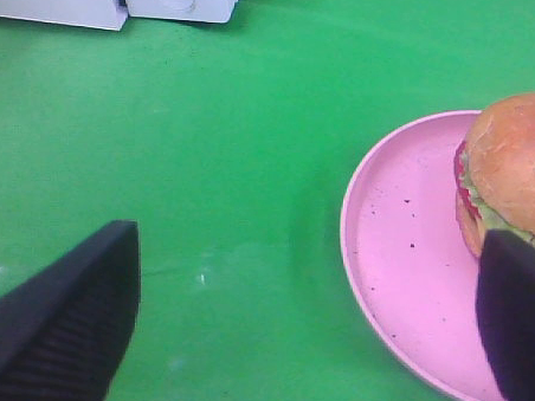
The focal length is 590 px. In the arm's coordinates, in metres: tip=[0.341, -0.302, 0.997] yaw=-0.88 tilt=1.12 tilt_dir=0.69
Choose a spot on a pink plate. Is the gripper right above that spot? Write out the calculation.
Pink plate: pixel (398, 263)
Going straight down, the gripper lands: below the image
Offset right in the image ≈ 0.061 m
Offset up in the image ≈ 0.139 m
Image right, in the arm's axes = (cos(yaw), sin(yaw)) = (cos(-0.88), sin(-0.88)) = (0.637, -0.771)
Image up, in the arm's axes = (-sin(yaw), cos(yaw)) = (0.771, 0.637)
Move = offset right × image right + offset up × image up = 0.061 × (0.637, -0.771) + 0.139 × (0.771, 0.637) = (0.146, 0.042) m
Target = tip + move = (0.341, -0.302) + (0.146, 0.042) = (0.487, -0.260) m
Length of the move = √(0.146² + 0.042²) = 0.152 m
Lined up (within 0.02 m)? 0.152 ≥ 0.02, so no
